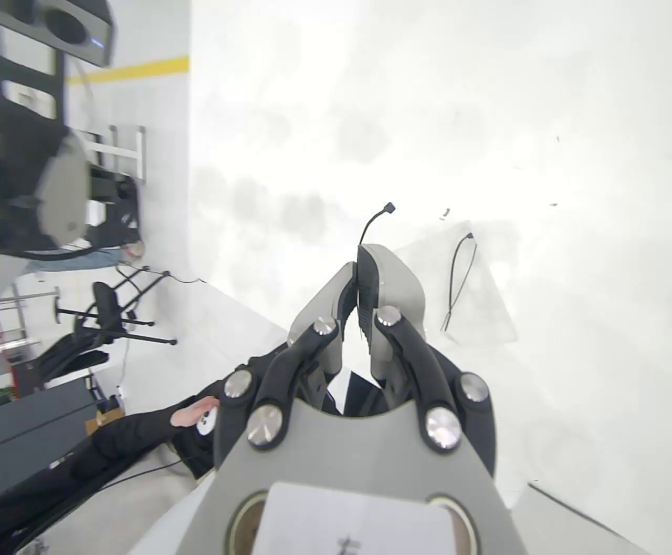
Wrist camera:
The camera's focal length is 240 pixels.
camera range gap pixel x=238, y=42 over pixel x=527, y=320 - 15 centimeters
extra camera distance pixel x=125, y=14 compared to pixel x=449, y=356 - 175 centimeters
pixel x=633, y=350 distance to camera - 16 centimeters
depth reading for pixel x=611, y=173 - 16 centimeters
camera-to-pixel x=554, y=377 distance - 19 centimeters
